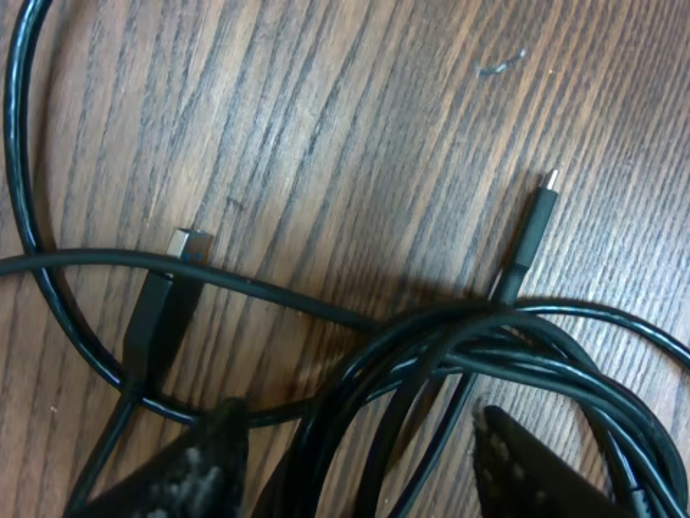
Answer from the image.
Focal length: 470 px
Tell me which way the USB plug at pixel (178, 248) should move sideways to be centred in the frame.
Right
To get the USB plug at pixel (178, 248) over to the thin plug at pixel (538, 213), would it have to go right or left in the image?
Right
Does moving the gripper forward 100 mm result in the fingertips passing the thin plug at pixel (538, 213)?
Yes
